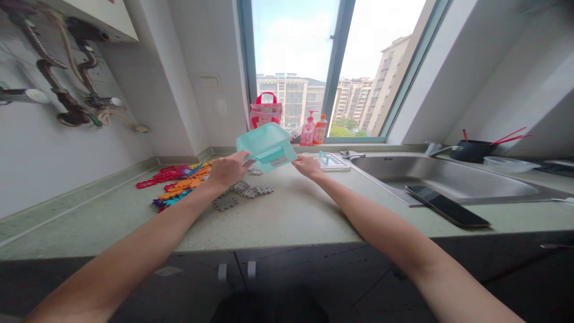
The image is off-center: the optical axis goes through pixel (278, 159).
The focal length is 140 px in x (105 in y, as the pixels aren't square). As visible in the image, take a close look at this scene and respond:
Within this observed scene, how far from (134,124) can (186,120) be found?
165 mm

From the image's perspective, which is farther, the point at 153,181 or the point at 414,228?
the point at 153,181

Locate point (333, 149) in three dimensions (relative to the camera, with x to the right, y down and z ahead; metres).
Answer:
(0.326, -0.078, 0.815)

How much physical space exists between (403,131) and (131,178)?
1.357 m

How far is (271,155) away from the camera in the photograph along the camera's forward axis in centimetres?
40.8

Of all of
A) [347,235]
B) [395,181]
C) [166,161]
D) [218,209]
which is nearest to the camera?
[347,235]

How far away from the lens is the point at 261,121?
25.48 inches

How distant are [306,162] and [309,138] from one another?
1.347ft

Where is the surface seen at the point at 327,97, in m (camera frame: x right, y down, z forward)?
(0.282, -0.465, 0.784)

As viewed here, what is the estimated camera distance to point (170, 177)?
50.7cm

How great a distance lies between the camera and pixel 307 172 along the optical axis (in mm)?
414

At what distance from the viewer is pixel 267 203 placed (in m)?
0.372

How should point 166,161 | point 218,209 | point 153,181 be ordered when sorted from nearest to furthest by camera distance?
1. point 218,209
2. point 153,181
3. point 166,161

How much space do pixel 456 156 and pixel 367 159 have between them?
0.429 m

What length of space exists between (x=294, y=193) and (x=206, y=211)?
0.243 metres

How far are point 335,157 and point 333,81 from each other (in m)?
0.536

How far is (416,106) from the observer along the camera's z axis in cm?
74.6

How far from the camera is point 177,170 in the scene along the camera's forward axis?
1.833ft

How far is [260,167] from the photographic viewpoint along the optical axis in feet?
1.941

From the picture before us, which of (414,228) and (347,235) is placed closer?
(414,228)

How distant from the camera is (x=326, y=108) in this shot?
2.646 feet

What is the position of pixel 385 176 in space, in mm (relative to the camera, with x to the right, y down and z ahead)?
(603, 126, 775)
